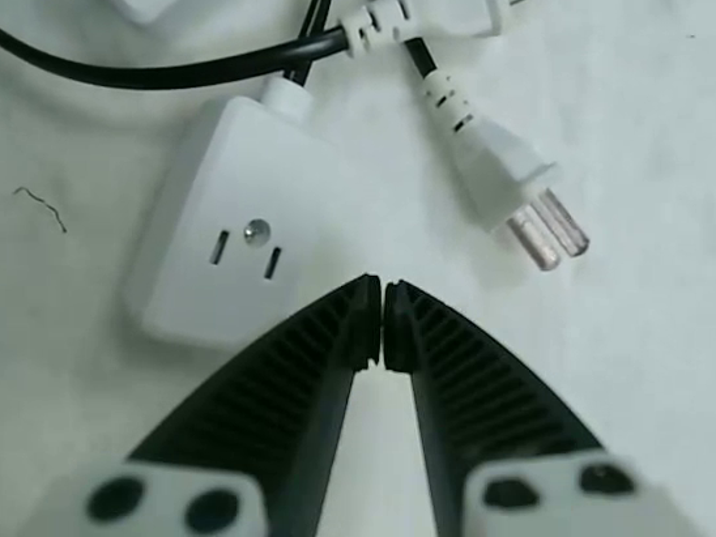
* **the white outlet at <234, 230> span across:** 3.3 centimetres
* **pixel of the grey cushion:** grey cushion not found
